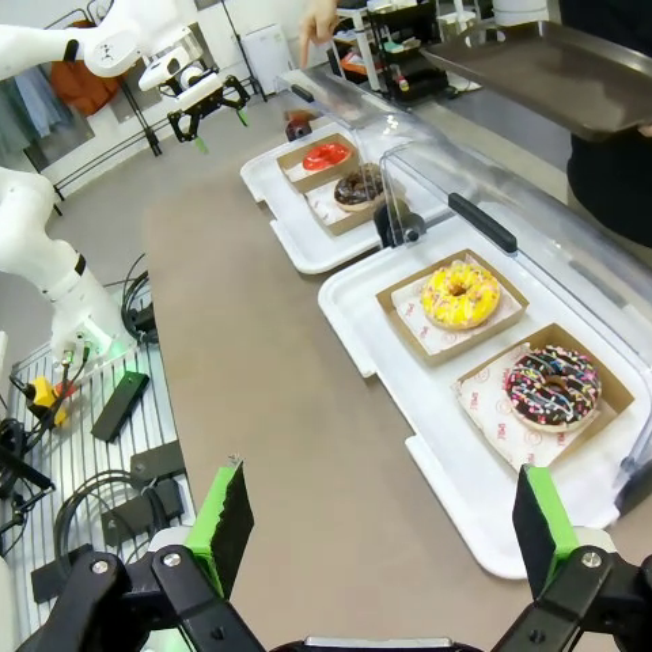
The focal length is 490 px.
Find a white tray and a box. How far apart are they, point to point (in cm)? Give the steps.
White tray: pixel (472, 481), depth ≈ 45.3 cm
Box: pixel (417, 332), depth ≈ 58.8 cm
Gap in the image plane ≈ 15.0 cm
Depth gap = 58.8 - 45.3 = 13.5 cm
Distance = √(gap in the image plane² + depth gap²) = √(15.0² + 13.5²) = 20.2 cm
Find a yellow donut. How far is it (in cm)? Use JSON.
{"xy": [459, 295], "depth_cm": 57.6}
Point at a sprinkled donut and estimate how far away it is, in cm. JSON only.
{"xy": [553, 383], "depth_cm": 45.4}
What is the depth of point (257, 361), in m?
0.638
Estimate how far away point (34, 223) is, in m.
0.754
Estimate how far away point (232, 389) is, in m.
0.621
